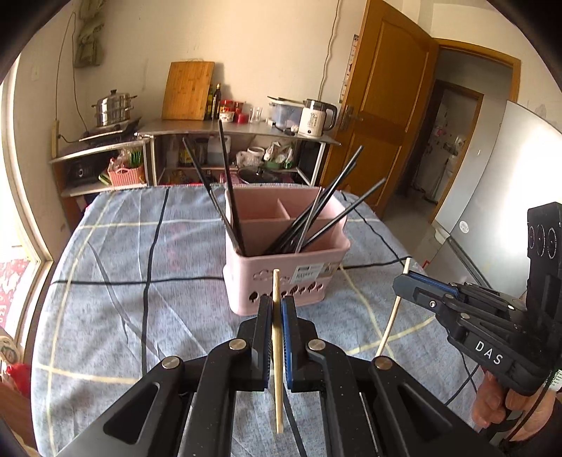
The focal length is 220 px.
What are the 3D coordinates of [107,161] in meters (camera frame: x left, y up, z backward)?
(1.044, 0.514, -0.931)

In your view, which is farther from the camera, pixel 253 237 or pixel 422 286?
pixel 253 237

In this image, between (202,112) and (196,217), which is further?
(202,112)

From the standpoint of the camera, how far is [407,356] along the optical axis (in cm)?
25.8

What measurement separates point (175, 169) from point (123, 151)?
42.9 centimetres

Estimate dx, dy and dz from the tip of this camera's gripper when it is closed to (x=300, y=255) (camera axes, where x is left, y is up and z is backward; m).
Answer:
(-0.024, 0.025, -0.103)

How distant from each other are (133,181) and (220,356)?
1.28 metres

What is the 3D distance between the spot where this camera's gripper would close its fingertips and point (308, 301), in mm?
195

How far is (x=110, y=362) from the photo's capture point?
175 mm

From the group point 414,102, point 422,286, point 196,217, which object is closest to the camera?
point 422,286

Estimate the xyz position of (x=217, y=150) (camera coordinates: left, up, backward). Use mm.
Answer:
(419, 657, -1339)

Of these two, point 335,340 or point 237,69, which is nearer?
point 335,340

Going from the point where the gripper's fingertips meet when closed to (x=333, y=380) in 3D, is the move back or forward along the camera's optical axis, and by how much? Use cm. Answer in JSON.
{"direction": "back", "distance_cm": 7.1}

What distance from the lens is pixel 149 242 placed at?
34.2 cm

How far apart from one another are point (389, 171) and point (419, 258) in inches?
33.59

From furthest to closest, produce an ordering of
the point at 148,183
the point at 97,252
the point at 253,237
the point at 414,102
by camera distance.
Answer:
the point at 414,102
the point at 148,183
the point at 97,252
the point at 253,237

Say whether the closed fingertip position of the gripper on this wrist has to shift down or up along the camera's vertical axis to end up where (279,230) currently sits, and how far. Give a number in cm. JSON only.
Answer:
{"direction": "up", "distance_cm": 5.4}

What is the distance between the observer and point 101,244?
1.004 feet

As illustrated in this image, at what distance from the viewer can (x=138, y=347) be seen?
0.673 ft

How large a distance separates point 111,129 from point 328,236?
4.092 feet

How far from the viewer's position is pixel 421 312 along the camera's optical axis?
1.070 feet

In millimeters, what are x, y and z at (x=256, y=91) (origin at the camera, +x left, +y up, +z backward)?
(158, 1090, -1231)

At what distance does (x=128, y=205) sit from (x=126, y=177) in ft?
2.65

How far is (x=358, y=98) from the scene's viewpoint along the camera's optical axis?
3.623 ft

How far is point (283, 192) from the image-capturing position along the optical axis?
28.3cm

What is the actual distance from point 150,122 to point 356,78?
52.88 inches

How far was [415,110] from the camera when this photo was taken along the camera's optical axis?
1.21 metres
